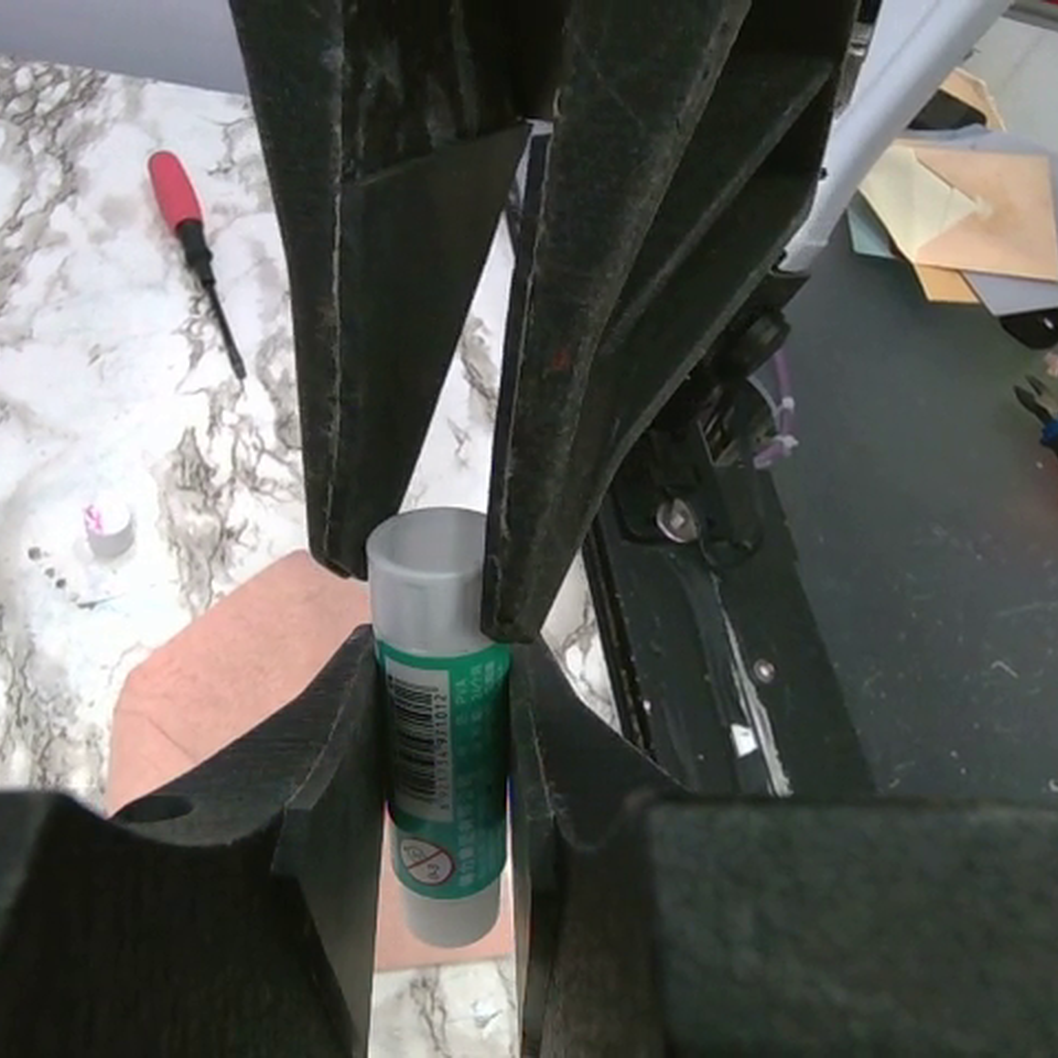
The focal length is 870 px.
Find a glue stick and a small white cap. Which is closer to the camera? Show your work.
Glue stick: at (446, 673), depth ~ 11.6 cm
Small white cap: at (109, 519), depth ~ 39.2 cm
Comparison: 11.6 < 39.2
Closer: glue stick
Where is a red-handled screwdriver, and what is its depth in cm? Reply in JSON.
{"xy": [170, 186], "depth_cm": 51.1}
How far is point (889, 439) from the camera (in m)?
0.604
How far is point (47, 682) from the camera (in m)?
0.366
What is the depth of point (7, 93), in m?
0.539
